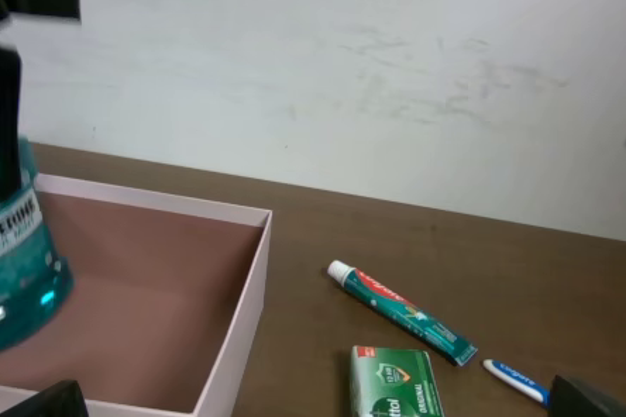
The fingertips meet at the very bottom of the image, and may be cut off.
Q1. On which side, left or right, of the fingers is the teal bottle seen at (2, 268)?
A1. I'm going with left.

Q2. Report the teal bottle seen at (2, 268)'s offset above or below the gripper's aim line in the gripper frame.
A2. Move the gripper 2.3 inches down.

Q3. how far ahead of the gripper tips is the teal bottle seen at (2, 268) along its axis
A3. Around 6.6 inches forward.

